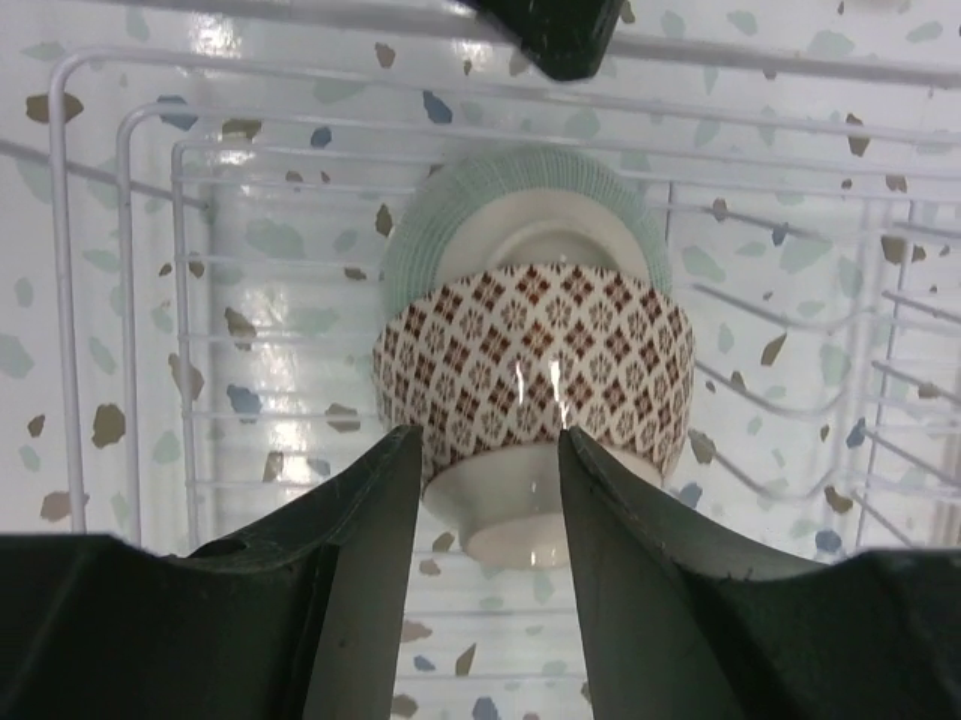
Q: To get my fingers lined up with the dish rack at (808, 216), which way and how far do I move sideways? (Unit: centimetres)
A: 14.8 centimeters right
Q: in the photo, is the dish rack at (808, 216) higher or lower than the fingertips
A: higher
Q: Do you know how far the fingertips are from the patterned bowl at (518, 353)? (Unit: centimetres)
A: about 2.6 centimeters
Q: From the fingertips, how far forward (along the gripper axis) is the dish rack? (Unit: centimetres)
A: about 14.7 centimeters
